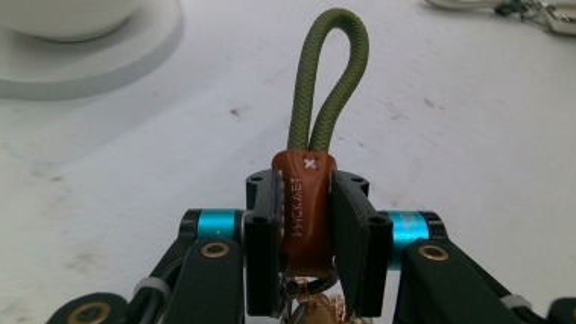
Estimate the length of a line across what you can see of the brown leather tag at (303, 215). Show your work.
True span: about 4.1 cm
Endpoints: (303, 151), (303, 276)
Apparent span = 276 - 151 = 125 px
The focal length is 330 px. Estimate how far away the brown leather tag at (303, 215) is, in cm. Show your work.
Distance = focal length * true span / apparent span = 330 * 4.1 / 125 = 10.8 cm
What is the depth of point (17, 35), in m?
0.23
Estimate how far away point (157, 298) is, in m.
0.06
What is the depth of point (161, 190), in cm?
19.1
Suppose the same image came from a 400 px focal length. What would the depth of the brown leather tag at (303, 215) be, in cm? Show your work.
Distance = focal length * true span / apparent span = 400 * 4.1 / 125 = 13.1 cm
